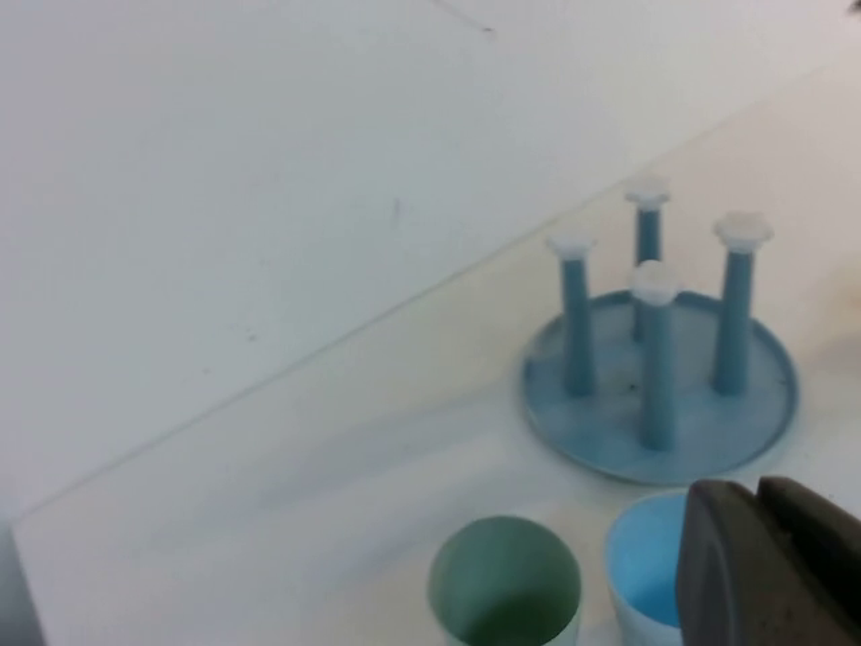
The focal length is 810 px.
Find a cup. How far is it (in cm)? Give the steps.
Position in the image: (503, 584)
Endpoints: (429, 581), (580, 581)
Span in the image = 580 - 429 = 151 px
True span ≈ 7.9 cm
Distance from the camera = focal length * true span / span in the image = 810 * 7.9 / 151 = 42.4 cm
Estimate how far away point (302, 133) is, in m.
0.569
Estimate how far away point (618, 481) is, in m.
0.536
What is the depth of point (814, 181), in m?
0.739
